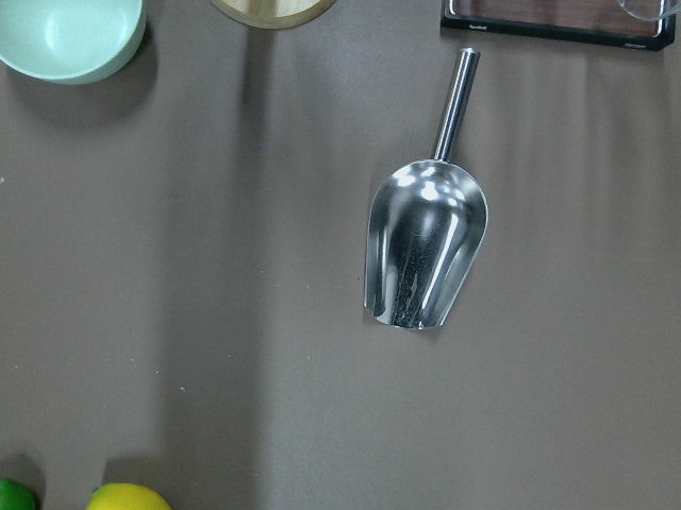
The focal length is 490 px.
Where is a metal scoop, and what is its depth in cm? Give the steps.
Position in the image: (429, 209)
Opposite edges: (395, 173), (486, 208)
Span in pixels = sqrt((486 - 395)^2 + (208 - 173)^2) = 97 px
Actual span: about 8.2 cm
Distance = focal length * actual span / span in pixels = 490 * 8.2 / 97 = 41.4 cm
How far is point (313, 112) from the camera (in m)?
0.452
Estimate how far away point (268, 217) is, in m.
0.446
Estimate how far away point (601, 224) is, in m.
0.456
